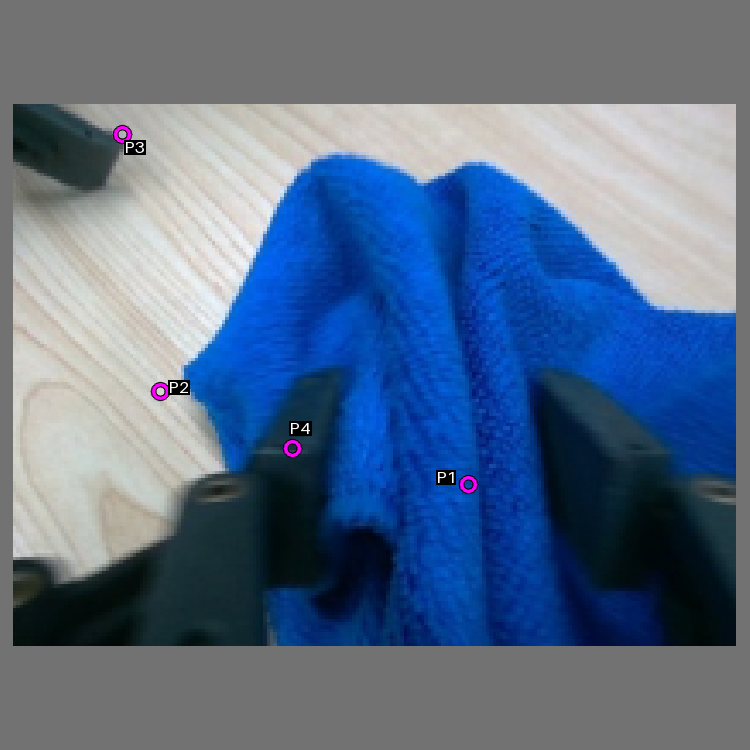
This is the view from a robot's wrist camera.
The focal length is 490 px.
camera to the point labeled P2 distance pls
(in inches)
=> 5.5 inches
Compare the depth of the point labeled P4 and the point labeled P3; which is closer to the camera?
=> the point labeled P4
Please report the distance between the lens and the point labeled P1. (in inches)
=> 3.0 inches
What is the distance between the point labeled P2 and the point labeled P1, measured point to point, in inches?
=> 3.9 inches
